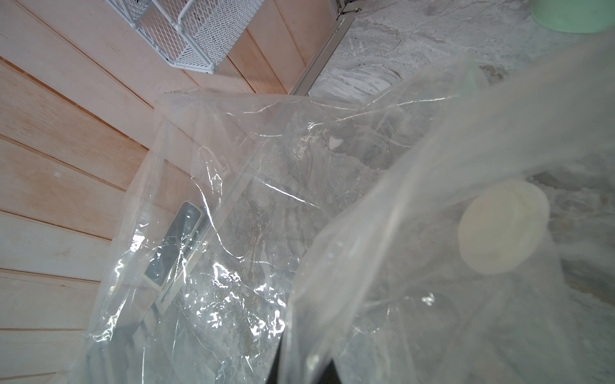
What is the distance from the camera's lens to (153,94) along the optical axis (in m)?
0.299

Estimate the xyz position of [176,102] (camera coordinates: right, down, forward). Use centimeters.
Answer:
(-18.4, -12.9, 31.5)

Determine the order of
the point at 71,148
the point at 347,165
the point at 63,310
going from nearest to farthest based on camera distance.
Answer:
the point at 347,165, the point at 71,148, the point at 63,310

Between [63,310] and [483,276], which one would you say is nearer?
[483,276]

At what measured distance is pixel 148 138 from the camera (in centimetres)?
31.3

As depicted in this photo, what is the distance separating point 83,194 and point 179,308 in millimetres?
194

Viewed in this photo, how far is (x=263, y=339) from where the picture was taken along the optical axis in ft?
0.702

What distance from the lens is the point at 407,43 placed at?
0.897ft

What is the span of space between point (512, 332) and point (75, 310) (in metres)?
0.531

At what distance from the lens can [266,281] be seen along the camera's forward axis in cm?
23.7

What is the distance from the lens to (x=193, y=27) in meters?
0.195

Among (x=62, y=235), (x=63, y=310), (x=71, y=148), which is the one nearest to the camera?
(x=71, y=148)

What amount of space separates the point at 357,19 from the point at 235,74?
216 mm

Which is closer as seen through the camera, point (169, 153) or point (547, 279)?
point (547, 279)

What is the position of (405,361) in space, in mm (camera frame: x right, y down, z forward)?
(74, 110, 153)

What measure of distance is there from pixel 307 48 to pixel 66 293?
1.771ft

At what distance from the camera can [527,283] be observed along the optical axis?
0.140 m

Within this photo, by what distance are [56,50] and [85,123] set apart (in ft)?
0.236

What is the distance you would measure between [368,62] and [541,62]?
172 millimetres

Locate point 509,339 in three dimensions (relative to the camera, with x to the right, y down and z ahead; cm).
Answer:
(13.0, 8.4, 13.5)

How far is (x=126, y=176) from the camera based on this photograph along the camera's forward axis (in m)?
0.313

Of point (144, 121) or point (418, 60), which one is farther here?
point (144, 121)

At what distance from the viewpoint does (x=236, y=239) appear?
0.282 meters
